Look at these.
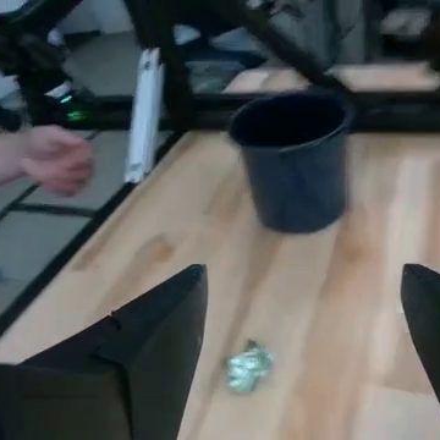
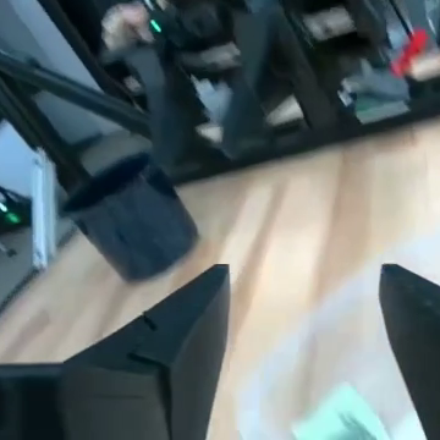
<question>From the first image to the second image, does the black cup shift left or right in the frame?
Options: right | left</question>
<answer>left</answer>
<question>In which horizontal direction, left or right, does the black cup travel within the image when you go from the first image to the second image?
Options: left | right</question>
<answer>left</answer>
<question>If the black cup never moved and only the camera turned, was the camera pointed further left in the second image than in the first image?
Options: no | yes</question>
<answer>no</answer>
